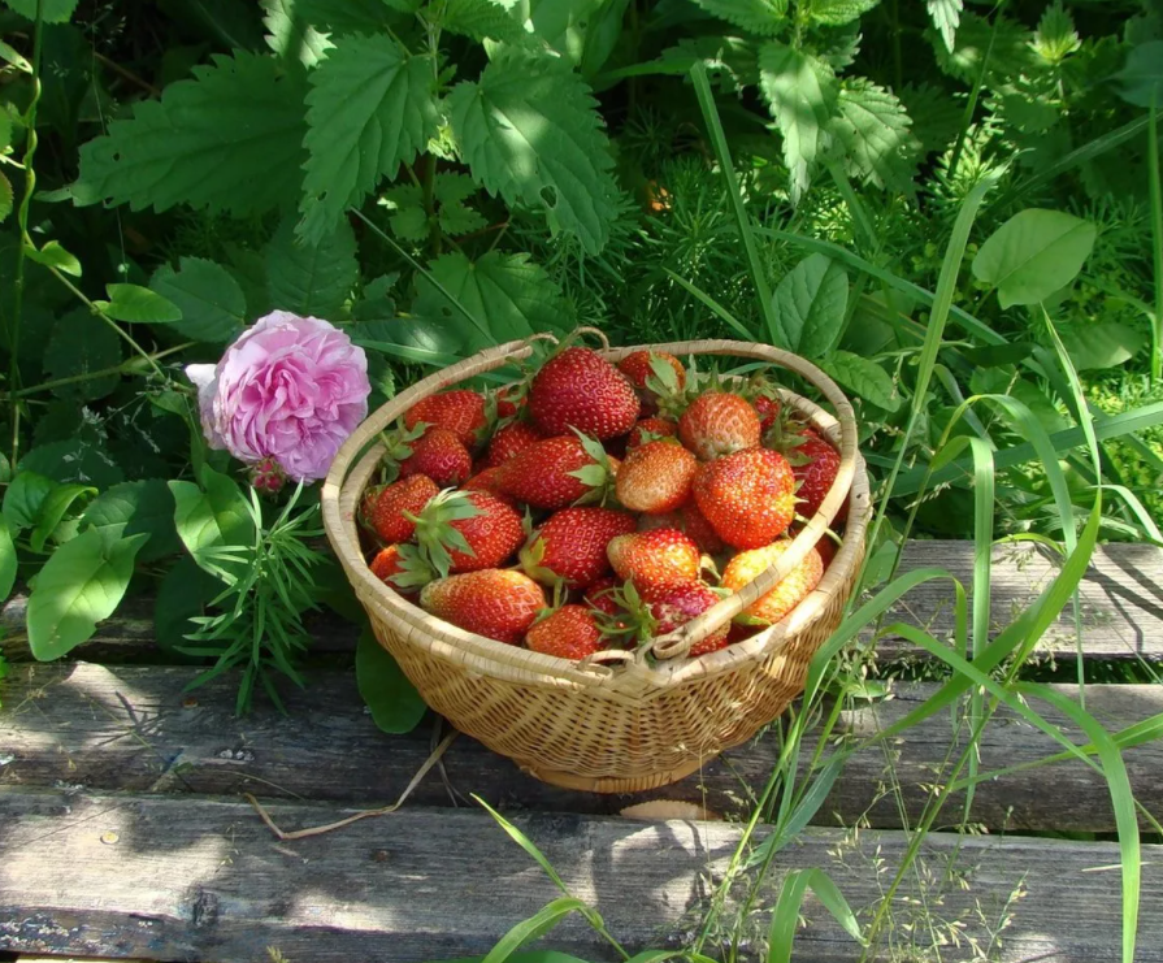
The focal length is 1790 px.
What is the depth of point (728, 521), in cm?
59.6
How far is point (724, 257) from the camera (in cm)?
81.7
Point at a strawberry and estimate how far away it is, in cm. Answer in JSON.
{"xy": [486, 602], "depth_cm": 58.6}
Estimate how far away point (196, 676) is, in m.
0.674
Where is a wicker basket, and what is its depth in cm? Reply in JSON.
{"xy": [630, 690], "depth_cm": 54.5}
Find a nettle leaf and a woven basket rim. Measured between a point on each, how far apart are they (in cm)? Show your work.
Nettle leaf: at (205, 142), depth ≈ 73.7 cm
Woven basket rim: at (555, 667), depth ≈ 54.3 cm
Offset across the image ≈ 24.4 cm
Depth offset = 73.7 - 54.3 = 19.4 cm
Total distance = √(offset across the image² + depth offset²) = √(24.4² + 19.4²) = 31.2 cm
